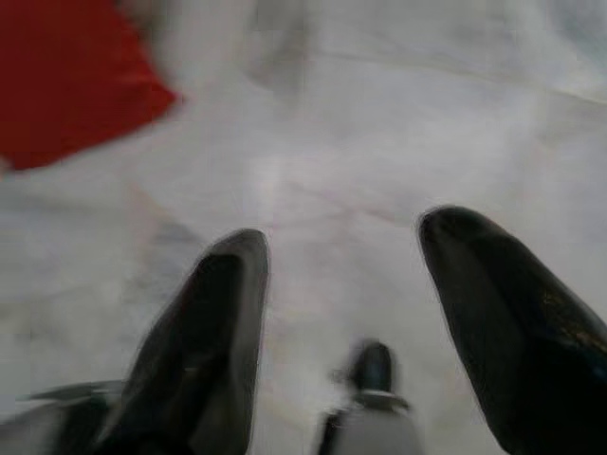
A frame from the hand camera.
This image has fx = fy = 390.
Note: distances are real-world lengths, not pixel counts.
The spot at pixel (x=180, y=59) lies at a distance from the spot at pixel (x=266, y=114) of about 8.8 inches.
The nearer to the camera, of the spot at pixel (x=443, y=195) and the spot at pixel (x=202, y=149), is the spot at pixel (x=443, y=195).
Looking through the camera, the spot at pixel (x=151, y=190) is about 29.5 inches away.
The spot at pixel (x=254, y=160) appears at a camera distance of 28.3 inches.
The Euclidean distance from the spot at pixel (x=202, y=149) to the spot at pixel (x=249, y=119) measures 4.3 inches.
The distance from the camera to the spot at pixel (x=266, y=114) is 28.6 inches.
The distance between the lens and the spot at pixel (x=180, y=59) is 30.5 inches.
